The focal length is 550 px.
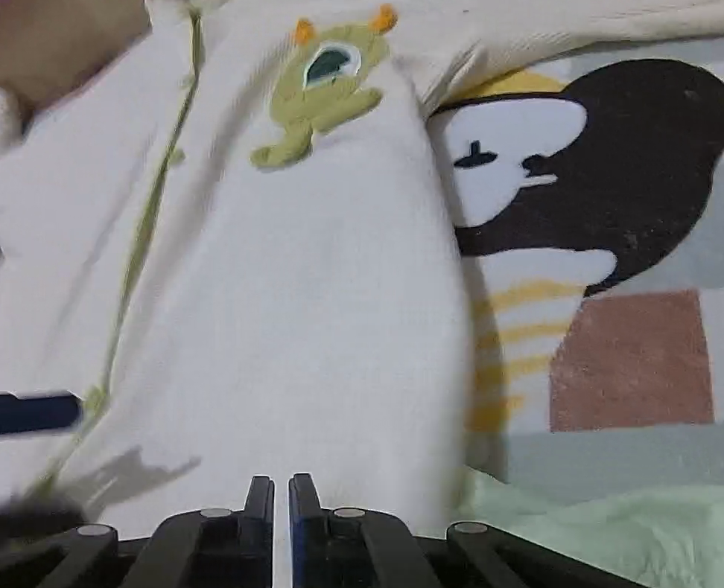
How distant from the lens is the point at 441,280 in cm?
23.1

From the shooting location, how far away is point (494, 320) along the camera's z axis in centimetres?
22.6

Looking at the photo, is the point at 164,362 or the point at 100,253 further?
the point at 100,253

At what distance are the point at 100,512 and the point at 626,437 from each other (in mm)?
260

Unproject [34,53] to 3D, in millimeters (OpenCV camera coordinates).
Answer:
(-426, -346, 609)

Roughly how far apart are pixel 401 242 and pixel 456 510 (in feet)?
0.393

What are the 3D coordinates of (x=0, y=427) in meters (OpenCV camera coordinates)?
(-0.151, 0.054, 0.192)

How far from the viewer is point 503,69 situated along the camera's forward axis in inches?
11.33

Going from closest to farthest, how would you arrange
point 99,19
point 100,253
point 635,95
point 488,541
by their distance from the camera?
point 488,541 < point 635,95 < point 100,253 < point 99,19

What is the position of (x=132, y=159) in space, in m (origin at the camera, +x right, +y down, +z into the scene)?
(-0.185, -0.116, 0.422)

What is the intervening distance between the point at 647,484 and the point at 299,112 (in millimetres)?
273

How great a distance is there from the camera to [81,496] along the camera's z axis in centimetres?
27.1

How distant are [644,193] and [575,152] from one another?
0.133 feet

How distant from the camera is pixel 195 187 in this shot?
34.5 cm

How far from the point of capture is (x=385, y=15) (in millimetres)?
340

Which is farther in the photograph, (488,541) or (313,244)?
(313,244)

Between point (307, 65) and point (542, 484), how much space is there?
0.962 feet

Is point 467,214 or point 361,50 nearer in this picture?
point 467,214

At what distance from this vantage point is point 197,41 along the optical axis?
481mm

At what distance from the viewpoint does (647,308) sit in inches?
7.82

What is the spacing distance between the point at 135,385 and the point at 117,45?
1.734ft

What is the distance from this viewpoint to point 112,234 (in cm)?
37.9

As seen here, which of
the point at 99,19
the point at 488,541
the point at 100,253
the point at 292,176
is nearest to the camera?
the point at 488,541
